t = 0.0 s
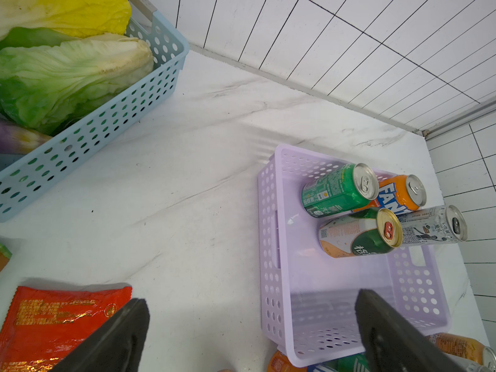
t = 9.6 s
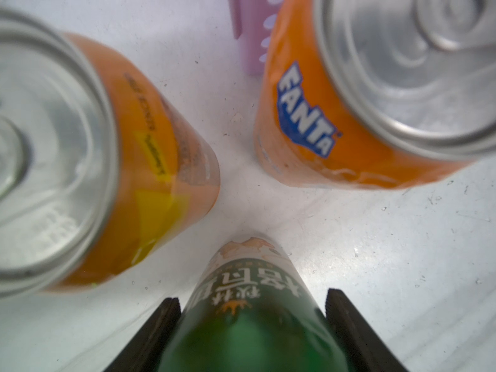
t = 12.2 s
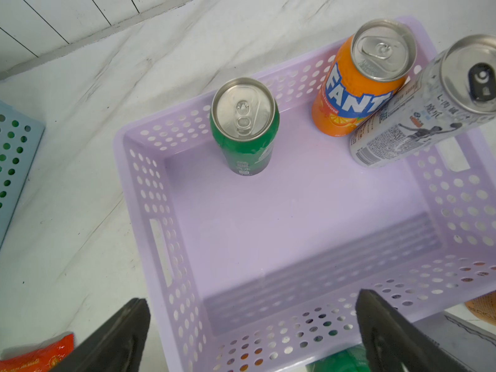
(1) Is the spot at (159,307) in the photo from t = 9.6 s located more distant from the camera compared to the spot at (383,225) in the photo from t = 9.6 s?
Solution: No.
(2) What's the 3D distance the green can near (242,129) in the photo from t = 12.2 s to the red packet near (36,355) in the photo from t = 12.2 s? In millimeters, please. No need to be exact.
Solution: ~360 mm.
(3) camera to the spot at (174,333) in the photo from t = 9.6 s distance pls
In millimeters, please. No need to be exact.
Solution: ~69 mm.
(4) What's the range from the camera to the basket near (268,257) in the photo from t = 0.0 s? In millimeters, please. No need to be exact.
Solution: ~293 mm.
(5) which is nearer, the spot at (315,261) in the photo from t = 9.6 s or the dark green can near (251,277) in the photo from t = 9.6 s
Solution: The dark green can near (251,277) in the photo from t = 9.6 s.
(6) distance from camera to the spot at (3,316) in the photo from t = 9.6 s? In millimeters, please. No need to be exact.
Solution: ~146 mm.
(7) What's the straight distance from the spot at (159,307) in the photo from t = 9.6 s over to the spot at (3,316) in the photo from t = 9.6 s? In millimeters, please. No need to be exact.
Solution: ~166 mm.
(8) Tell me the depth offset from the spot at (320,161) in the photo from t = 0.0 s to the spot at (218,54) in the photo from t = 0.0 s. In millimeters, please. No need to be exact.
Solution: ~86 mm.
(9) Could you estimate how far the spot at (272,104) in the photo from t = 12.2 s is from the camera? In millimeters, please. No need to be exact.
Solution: ~173 mm.
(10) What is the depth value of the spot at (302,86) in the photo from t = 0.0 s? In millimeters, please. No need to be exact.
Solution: ~531 mm.
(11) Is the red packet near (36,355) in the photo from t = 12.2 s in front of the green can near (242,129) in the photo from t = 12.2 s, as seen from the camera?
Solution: No.
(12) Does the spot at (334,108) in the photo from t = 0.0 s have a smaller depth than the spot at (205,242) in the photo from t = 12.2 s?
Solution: No.
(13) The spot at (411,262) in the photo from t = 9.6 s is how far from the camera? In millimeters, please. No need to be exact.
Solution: ~157 mm.
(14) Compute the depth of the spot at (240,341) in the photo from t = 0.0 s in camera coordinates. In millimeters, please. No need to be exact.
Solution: ~280 mm.
